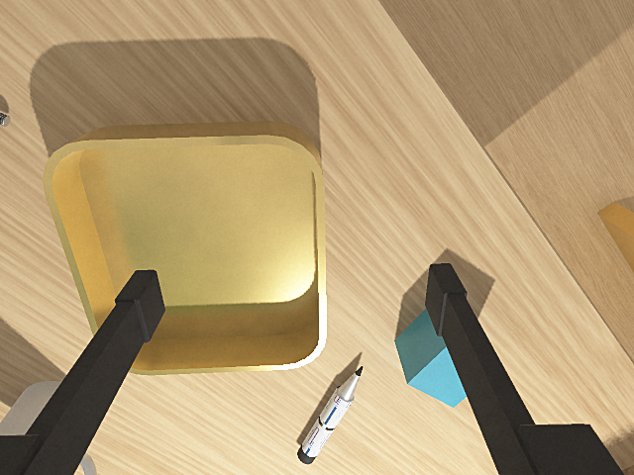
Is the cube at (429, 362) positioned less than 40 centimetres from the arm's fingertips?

yep

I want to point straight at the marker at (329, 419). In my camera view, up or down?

down

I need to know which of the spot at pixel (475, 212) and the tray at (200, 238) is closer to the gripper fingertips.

the tray at (200, 238)

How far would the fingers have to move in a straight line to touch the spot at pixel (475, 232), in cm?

~21.3 centimetres

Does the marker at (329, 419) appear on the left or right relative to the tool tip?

right

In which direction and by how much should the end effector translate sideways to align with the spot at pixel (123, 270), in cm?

left 14.2 centimetres

